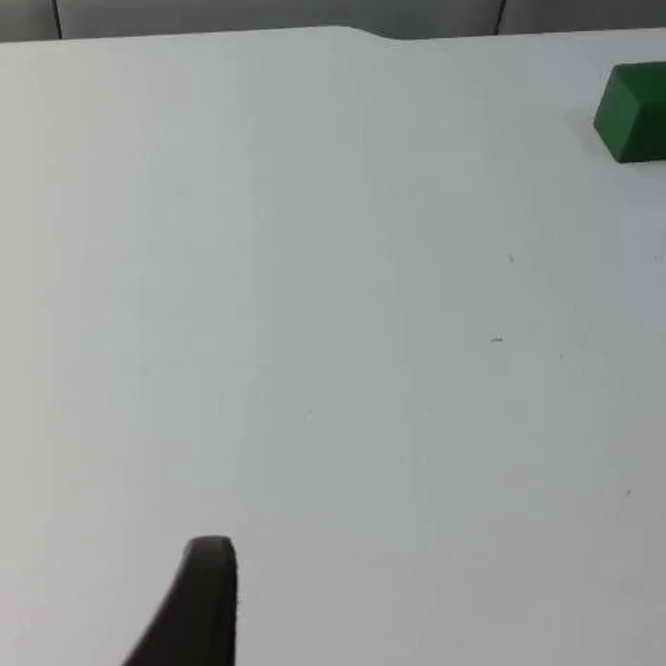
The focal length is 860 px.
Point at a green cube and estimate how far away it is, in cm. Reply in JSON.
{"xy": [630, 120], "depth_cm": 61.0}
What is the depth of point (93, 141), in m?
0.668
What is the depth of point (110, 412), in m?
0.497
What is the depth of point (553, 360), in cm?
51.4
